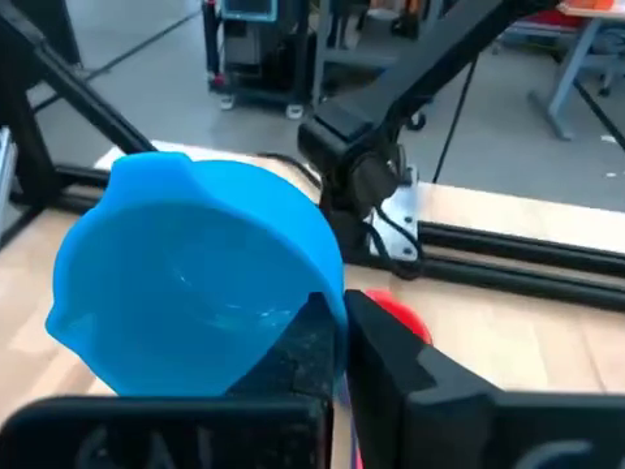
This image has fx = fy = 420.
distance camera pixel 393,89
Tell me briefly.

Roughly 15.3 inches from the viewpoint.

is pixel 283,338 closer than 5.3 inches to the camera
Reply YES or NO.

YES.

In terms of distance to the camera, which is greater: pixel 360,302 or pixel 604,285? Tell me briefly.

pixel 604,285

What's the depth to pixel 25,229? Tell me briefly.

Approximately 18.5 inches.

How far is pixel 495,151 from me, looking through this camera? Answer in a sentence.

Its depth is about 101.5 inches.

Would you say pixel 319,22 lies more than 40 inches from where the camera is? Reply YES or NO.

YES.

Measure the straight-line distance from pixel 283,338 to pixel 319,22. Tell me briefly.

Just about 106.8 inches.

